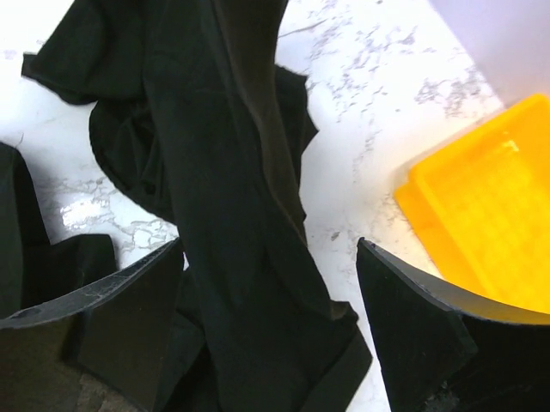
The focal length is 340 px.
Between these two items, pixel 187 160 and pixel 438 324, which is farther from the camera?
pixel 187 160

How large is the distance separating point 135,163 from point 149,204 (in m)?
0.042

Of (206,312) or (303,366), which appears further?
(303,366)

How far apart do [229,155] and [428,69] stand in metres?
0.347

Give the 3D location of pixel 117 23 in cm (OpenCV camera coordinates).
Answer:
(-14.4, -17.0, 30.8)

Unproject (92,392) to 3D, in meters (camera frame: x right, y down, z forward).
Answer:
(-0.042, 0.044, 0.078)

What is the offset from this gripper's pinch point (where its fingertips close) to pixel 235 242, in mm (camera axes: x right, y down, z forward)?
(-27, 7, 108)

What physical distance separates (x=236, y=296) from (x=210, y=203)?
7.3 cm

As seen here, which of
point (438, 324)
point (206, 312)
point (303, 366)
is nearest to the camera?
point (438, 324)

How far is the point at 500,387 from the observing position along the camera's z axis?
61 mm

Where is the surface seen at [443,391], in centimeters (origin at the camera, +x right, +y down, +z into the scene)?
(4.0, 4.4, 7.8)

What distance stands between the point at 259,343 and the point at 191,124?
0.596ft

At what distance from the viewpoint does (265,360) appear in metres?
0.261

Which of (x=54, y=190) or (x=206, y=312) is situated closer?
(x=206, y=312)

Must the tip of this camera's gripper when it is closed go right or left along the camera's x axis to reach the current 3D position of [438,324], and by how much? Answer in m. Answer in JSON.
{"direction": "right", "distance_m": 0.041}

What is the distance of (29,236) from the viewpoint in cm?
25.8

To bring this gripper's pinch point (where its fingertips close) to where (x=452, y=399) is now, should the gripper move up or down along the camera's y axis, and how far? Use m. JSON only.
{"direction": "down", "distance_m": 0.023}

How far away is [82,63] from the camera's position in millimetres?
293

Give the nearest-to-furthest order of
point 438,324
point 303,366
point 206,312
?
point 438,324, point 206,312, point 303,366

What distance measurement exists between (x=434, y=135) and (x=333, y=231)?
19.9cm

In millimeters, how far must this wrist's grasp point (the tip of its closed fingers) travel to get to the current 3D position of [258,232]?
118

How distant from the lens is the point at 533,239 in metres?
0.425

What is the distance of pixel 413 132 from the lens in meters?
0.423

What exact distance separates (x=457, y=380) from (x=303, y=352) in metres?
0.227

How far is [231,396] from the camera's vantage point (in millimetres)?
256

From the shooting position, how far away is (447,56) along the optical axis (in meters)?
0.475

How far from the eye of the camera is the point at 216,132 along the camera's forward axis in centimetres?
27.3
